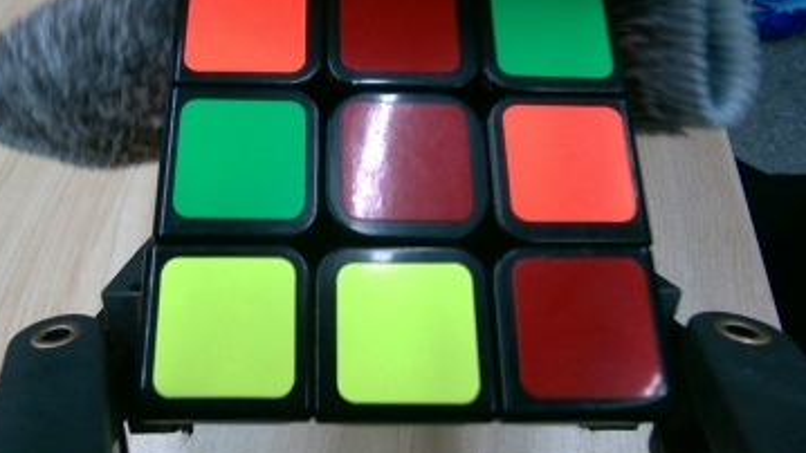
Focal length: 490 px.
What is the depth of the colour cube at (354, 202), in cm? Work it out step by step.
Actual size ~ 7.4 cm
Edges: (158, 202), (643, 202)
Apparent size = 643 - 158 = 485 px
Depth = focal length * actual size / apparent size = 490 * 7.4 / 485 = 7.5 cm
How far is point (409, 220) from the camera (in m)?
0.073
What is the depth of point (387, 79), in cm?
7.7
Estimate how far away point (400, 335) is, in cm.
6.8
